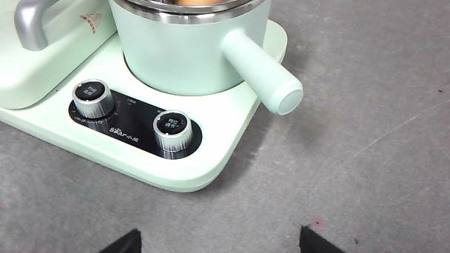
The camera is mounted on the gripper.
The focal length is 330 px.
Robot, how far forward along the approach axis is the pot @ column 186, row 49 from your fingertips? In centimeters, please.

20 cm.

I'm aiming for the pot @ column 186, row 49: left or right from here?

Left.

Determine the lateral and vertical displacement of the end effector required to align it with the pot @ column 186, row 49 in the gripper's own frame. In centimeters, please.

3 cm left; 6 cm up.

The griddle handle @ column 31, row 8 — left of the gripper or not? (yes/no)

Yes.

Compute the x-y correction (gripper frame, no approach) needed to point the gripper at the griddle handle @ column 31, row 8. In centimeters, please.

17 cm left; 9 cm up.

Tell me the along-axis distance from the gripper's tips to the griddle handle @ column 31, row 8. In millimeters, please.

226 mm.

